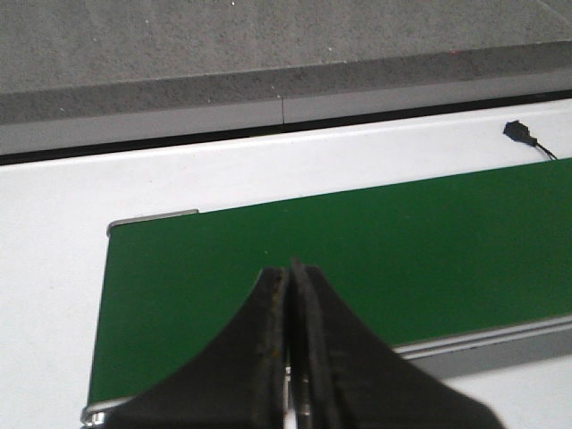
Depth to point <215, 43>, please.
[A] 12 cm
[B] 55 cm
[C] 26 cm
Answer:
B
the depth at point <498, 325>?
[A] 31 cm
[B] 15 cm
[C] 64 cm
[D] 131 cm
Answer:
A
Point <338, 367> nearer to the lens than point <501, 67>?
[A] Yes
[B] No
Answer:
A
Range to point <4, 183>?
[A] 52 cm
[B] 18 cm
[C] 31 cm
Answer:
A
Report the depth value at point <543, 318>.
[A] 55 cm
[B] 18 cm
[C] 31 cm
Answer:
C
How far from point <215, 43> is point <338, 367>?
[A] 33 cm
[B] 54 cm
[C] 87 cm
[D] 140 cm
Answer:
B
